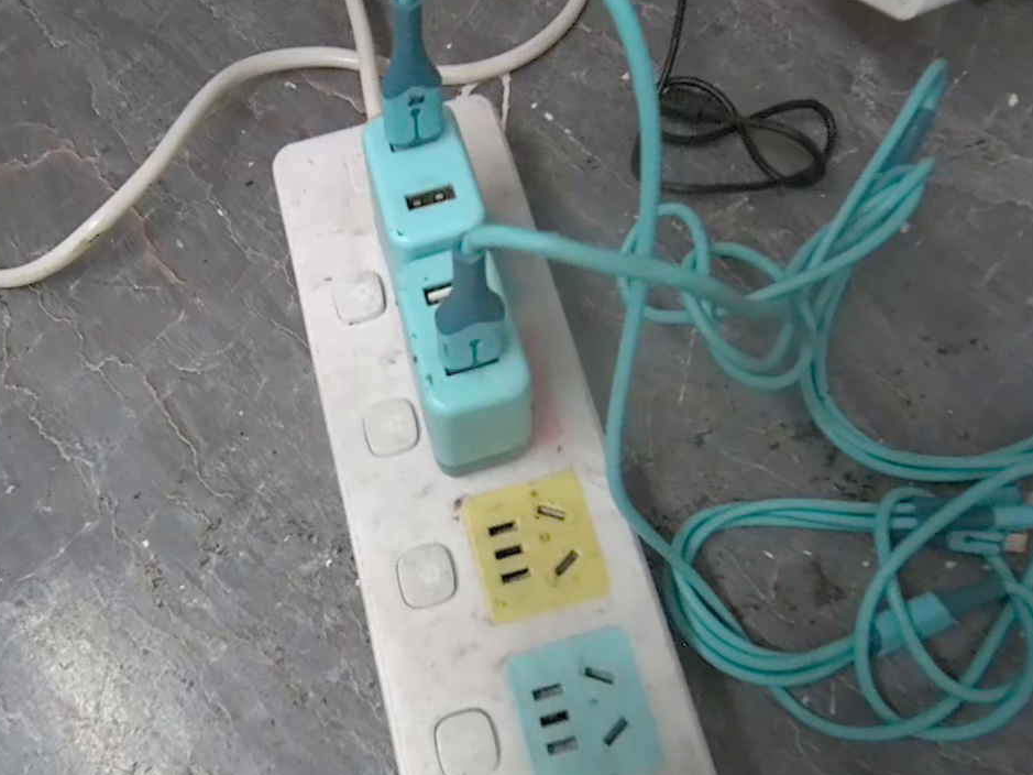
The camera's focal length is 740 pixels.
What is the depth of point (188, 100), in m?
0.29
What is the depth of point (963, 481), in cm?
23.0
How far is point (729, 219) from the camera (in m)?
0.27
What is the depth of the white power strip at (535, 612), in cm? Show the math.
Real size ≈ 7.6 cm
Edge pixels: (374, 649), (652, 586)
Apparent size = √((652 − 374)² + (649 − 586)²) = 285 px
Distance = focal length × real size / apparent size = 740 × 7.6 / 285 = 19.7 cm
